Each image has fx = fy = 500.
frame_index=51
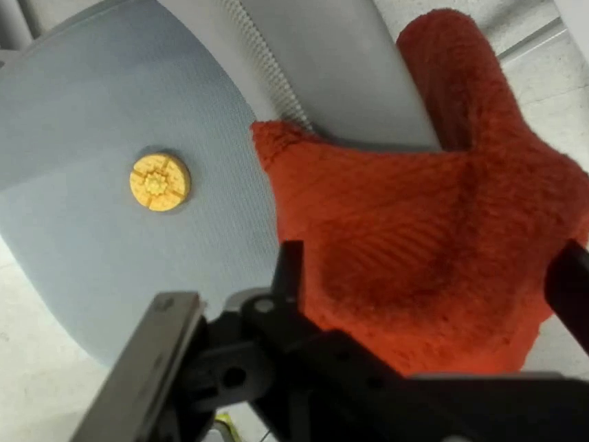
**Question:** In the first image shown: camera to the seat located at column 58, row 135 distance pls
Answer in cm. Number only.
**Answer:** 67.1

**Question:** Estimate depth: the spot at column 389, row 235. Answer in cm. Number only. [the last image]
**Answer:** 16.3

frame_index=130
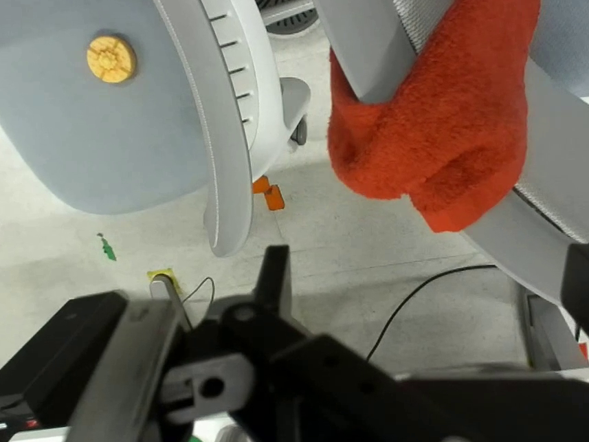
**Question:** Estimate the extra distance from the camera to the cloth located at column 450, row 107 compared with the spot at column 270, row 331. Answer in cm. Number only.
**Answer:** 15.1

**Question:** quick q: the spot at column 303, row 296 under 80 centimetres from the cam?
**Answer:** no

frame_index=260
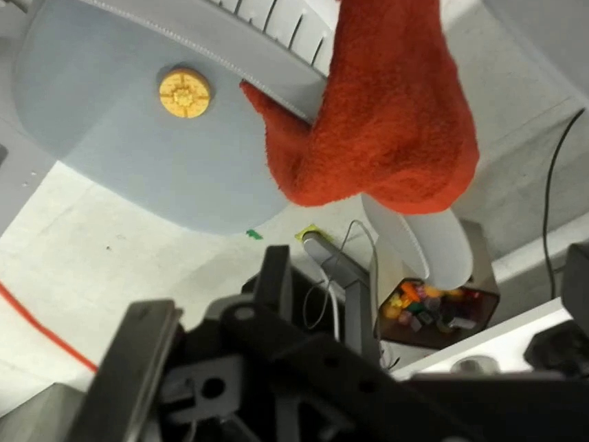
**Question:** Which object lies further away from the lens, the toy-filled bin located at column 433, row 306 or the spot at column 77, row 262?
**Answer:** spot at column 77, row 262

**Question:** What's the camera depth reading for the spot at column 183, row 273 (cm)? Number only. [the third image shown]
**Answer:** 171.2

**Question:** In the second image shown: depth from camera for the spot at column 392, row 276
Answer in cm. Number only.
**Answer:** 140.9

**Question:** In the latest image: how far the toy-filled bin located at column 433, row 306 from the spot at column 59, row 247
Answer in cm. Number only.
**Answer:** 116.7

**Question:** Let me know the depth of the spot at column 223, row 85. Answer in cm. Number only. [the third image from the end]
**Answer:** 61.8

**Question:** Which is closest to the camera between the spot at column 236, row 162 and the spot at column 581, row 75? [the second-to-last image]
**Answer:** spot at column 236, row 162

